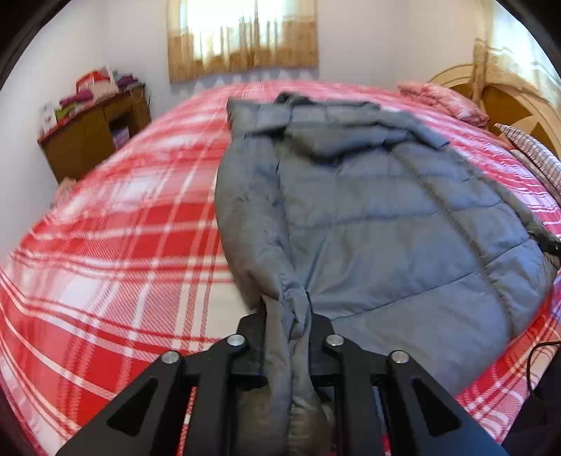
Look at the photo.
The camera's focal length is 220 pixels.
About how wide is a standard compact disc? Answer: About 12 cm
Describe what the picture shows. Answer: A grey quilted jacket is spread out on a bed with a red-and-white plaid cover, with dark gripper fingers in the foreground, a brown cabinet on the left and a curtained window at the back.
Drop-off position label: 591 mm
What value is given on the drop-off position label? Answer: The drop-off position label gives 591 mm.
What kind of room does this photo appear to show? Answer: A bedroom
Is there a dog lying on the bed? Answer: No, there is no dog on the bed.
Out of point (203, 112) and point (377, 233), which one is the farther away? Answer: It's point (203, 112).
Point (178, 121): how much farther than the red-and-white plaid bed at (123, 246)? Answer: About 31.2 cm further away.
